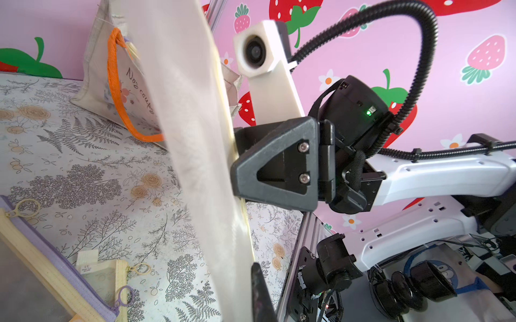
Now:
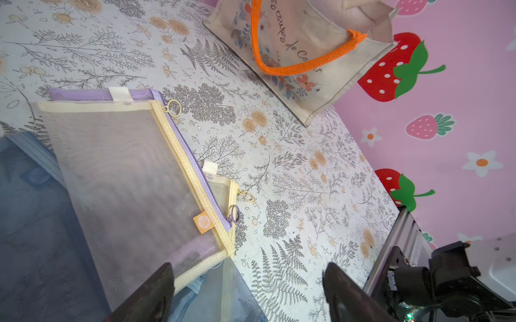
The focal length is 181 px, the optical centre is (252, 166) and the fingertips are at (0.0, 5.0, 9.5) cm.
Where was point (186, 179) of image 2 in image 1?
[47, 287]
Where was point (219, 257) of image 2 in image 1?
out of view
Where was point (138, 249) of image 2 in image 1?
out of view
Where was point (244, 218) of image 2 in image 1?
[140, 294]
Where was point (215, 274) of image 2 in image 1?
out of view
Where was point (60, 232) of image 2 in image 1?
out of view
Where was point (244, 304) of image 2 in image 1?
out of view
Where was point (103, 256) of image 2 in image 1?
out of view
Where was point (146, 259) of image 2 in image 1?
out of view
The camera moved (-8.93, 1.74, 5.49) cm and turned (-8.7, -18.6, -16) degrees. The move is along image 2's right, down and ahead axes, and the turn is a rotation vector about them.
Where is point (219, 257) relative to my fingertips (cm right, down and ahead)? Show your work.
Match in image 1: out of view, so can't triangulate
Depth by eye ≈ 20.4 cm
Right of the camera ≈ -3.6 cm
Down from the camera ≈ 9.6 cm
From the fingertips = (right, down, depth) - fingertips = (-3.6, 9.6, 20.4) - (0.0, 5.0, 9.5) = (-3.6, 4.6, 10.9) cm
Between the fingers? no
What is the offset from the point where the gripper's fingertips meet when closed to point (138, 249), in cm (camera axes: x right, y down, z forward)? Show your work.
Match in image 1: out of view, so can't triangulate
Depth by eye ≈ 18.6 cm
Right of the camera ≈ -11.7 cm
Down from the camera ≈ 8.0 cm
From the fingertips = (right, down, depth) - fingertips = (-11.7, 8.0, 18.6) - (0.0, 5.0, 9.5) = (-11.7, 3.0, 9.1) cm
Between the fingers? no
